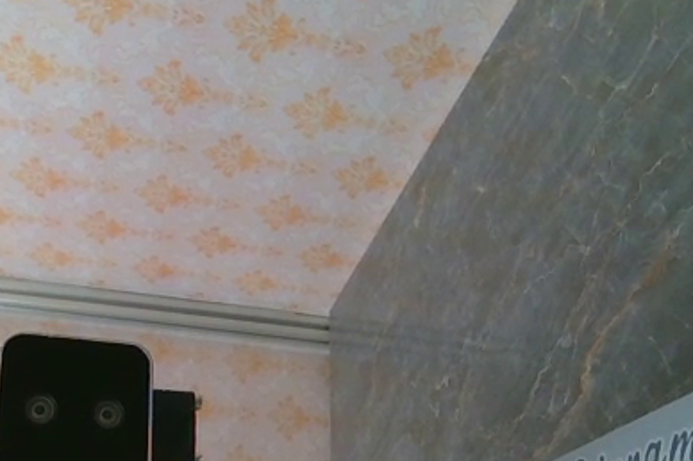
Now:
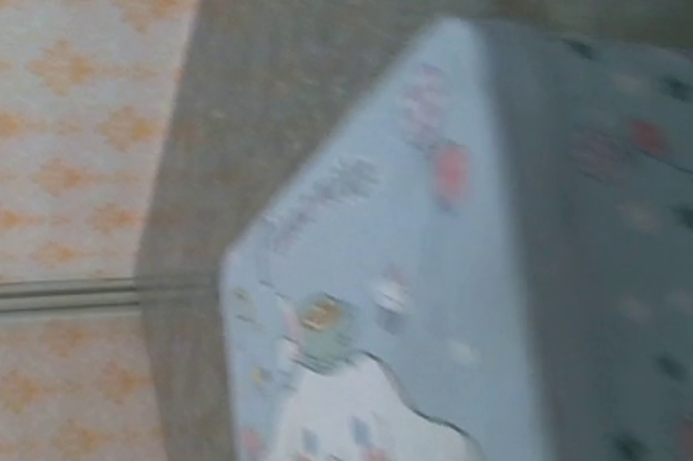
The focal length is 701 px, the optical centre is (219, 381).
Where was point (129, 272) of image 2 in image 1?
[325, 311]
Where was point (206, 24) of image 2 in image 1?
[482, 92]
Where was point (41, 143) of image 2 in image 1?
[276, 179]
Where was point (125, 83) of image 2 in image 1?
[375, 134]
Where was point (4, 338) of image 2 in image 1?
[191, 353]
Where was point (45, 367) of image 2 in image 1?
[224, 388]
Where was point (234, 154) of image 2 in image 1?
[491, 233]
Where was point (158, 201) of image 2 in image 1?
[377, 251]
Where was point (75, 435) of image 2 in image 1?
out of view
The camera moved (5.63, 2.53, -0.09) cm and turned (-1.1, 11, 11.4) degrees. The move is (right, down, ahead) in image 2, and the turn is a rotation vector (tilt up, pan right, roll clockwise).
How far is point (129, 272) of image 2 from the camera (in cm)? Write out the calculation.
In image 1: (325, 311)
Lens distortion: small
With the camera's turn undone = (325, 311) rotated by (1.1, -11, -11.4) degrees = (173, 292)
Parallax in x = 173 − 129 = 44 px
Pixels from centre = 173 − 219 = -46 px
Depth = (focal length × move right − pixels from centre × move ahead) / parallax = (701 × 5.63 − (-46) × (-0.09)) / 44 = (3946.63 − 4.14) / 44 = 3942.49 / 44 = 89.6 cm
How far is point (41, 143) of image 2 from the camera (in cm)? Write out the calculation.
In image 1: (276, 179)
Lens distortion: small
With the camera's turn undone = (276, 179) rotated by (1.1, -11, -11.4) degrees = (99, 169)
Parallax in x = 99 − 41 = 58 px
Pixels from centre = 99 − 219 = -120 px
Depth = (focal length × move right − pixels from centre × move ahead) / parallax = (701 × 5.63 − (-120) × (-0.09)) / 58 = (3946.63 − 10.8) / 58 = 3935.83 / 58 = 67.9 cm
